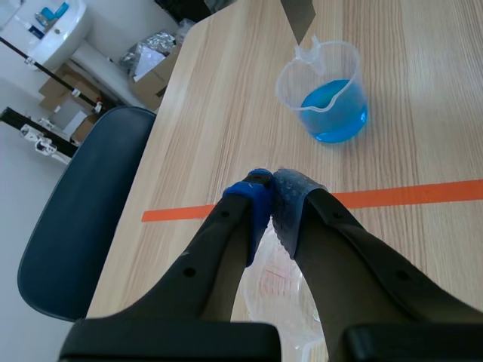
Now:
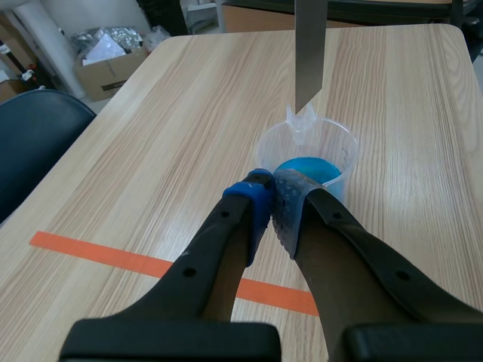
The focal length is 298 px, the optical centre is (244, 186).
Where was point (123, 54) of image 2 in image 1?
[163, 58]
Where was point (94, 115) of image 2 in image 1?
[155, 115]
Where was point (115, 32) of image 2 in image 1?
[150, 42]
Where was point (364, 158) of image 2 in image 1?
[385, 65]
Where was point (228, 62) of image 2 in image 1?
[246, 26]
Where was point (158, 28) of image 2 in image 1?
[185, 21]
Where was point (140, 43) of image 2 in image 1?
[174, 42]
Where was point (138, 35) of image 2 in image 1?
[170, 36]
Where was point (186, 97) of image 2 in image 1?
[219, 72]
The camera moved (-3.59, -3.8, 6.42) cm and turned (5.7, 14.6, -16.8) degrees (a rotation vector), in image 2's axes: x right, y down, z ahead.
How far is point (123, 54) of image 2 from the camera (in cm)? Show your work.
Match in image 1: (163, 58)
Lens distortion: small
With the camera's turn undone = (163, 58) rotated by (-5.7, -14.6, 16.8) degrees = (120, 52)
Shift in x = 120 - 123 = -3 px, too small to triangulate
Estimated depth ≈ 200.1 cm
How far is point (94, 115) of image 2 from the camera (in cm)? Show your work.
Match in image 1: (155, 115)
Lens distortion: small
With the camera's turn undone = (155, 115) rotated by (-5.7, -14.6, 16.8) degrees = (91, 104)
Shift in y = 104 - 115 = -11 px
Pixels from centre = 104 - 186 = -82 px
Depth = (focal length * move down - pixels from centre * move ahead) / shift = (298 * (-3.8) - (-82) * 6.42) / (-11) = (-1132.4 - (-526.44)) / (-11) = -605.96 / (-11) = 55.1 cm
